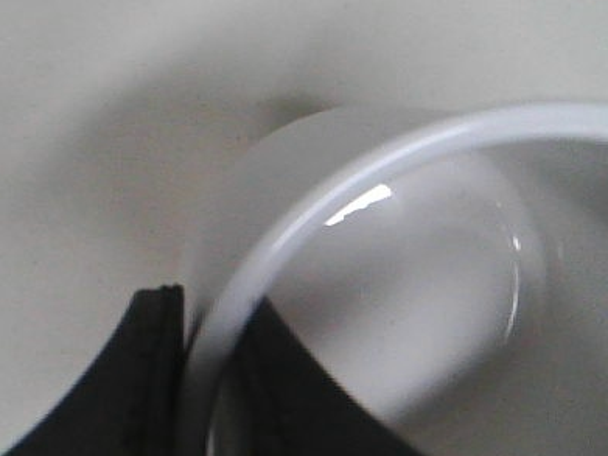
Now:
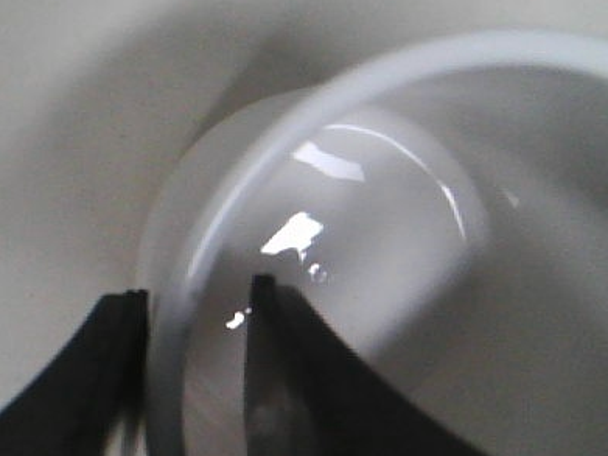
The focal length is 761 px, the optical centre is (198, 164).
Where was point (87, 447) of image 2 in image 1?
on the gripper
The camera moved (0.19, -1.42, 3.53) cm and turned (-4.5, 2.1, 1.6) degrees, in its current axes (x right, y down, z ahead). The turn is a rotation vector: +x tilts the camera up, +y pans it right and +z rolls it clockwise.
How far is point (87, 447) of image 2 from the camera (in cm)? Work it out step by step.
In image 1: it moves with the camera, so can't triangulate
Estimated depth ≈ 7.5 cm
